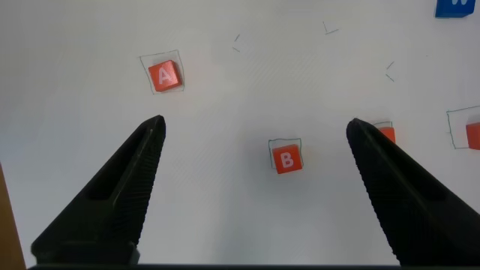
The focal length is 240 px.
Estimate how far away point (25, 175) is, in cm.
32.2
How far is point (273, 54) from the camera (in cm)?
29.0
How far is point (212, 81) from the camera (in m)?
0.297
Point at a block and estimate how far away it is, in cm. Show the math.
Location: (287, 158)
Endpoints: (284, 146), (290, 171)
Span in pixels = sqrt((290 - 284)^2 + (171 - 146)^2) = 26 px
Real span ≈ 3.0 cm
Distance = focal length * real span / span in pixels = 240 * 3.0 / 26 = 27.7 cm
